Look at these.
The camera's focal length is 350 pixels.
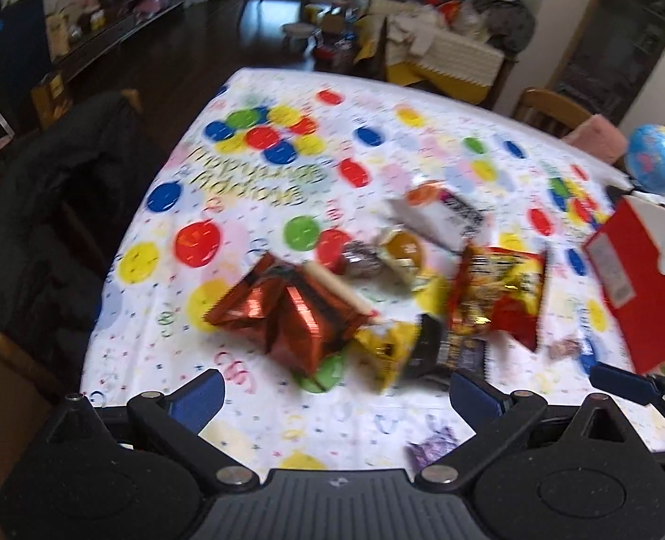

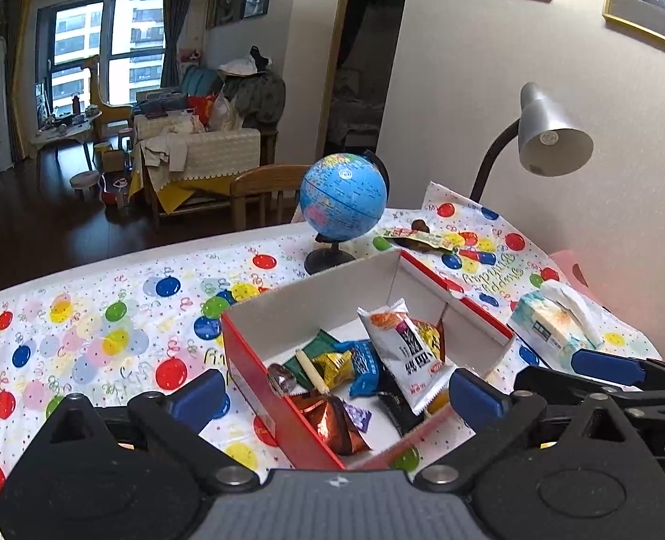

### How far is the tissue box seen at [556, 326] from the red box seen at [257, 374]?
Roughly 0.444 meters

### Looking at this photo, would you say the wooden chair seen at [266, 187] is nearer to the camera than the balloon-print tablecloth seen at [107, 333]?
No

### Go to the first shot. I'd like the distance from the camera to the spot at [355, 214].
Roughly 0.346 meters

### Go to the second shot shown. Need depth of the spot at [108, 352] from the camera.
Roughly 0.396 meters

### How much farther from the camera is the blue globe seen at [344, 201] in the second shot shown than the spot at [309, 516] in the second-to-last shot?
0.444 meters

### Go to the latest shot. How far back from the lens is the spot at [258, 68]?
Roughly 1.884 meters

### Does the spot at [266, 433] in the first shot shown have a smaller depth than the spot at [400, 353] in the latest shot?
Yes

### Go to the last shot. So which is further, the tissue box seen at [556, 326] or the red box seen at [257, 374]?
The tissue box

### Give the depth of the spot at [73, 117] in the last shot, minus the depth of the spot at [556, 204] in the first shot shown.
2.129 meters

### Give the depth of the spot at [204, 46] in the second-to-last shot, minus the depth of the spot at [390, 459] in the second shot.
1.898 meters

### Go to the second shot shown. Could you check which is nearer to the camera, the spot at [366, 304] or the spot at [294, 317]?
The spot at [294, 317]

